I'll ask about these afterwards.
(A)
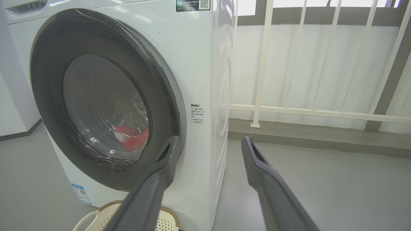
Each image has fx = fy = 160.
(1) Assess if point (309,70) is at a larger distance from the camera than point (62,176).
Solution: yes
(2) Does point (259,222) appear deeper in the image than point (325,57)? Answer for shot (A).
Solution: no
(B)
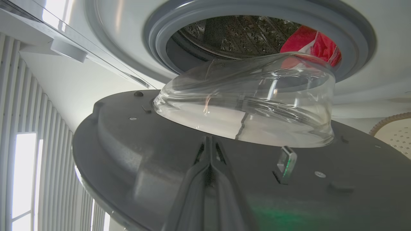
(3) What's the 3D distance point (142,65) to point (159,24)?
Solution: About 0.155 meters apart.
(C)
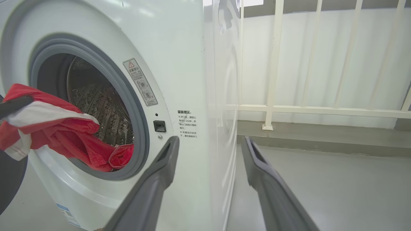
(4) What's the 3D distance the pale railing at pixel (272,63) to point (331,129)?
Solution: 0.580 meters or so.
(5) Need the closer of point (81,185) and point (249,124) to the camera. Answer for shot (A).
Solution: It looks like point (81,185) is nearer.
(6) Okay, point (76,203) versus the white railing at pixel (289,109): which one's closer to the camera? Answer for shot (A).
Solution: Pretty sure it's point (76,203).
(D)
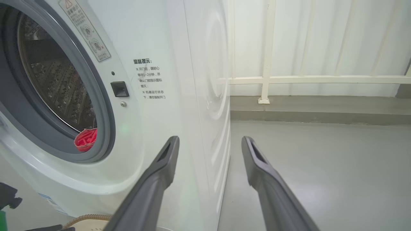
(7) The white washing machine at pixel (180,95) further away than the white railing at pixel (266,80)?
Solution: no
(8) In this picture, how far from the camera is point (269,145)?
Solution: Somewhere near 0.756 meters.
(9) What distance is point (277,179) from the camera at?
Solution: The camera is 0.067 meters from point (277,179).
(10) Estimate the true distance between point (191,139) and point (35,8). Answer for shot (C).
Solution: Roughly 0.361 meters.
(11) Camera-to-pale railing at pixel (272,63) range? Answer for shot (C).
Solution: Around 0.899 meters.
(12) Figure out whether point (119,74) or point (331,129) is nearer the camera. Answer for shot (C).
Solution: Point (119,74) is nearer the lens.
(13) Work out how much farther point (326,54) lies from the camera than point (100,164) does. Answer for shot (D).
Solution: 0.532 meters more distance.
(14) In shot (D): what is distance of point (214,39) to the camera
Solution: Somewhere near 0.308 meters.
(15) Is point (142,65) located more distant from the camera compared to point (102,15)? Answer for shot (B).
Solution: yes
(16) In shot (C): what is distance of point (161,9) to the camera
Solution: Around 0.192 meters.
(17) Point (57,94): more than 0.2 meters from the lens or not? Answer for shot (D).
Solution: yes
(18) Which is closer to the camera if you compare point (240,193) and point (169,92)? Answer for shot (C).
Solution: Going with point (169,92).
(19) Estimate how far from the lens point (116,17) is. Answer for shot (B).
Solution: It's 0.160 meters away.
